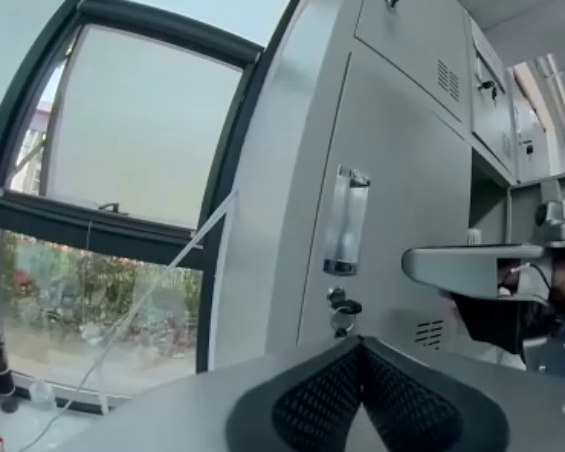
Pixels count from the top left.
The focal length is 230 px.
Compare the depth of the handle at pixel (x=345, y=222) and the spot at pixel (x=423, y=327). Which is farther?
The spot at pixel (x=423, y=327)

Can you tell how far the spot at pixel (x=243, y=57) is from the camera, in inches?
Approx. 36.3 in

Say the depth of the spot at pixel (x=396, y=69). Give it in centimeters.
Approx. 25.8 cm

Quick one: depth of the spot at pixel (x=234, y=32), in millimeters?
Approx. 923 mm

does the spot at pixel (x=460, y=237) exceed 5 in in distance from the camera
Yes

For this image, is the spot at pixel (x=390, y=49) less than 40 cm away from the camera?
Yes

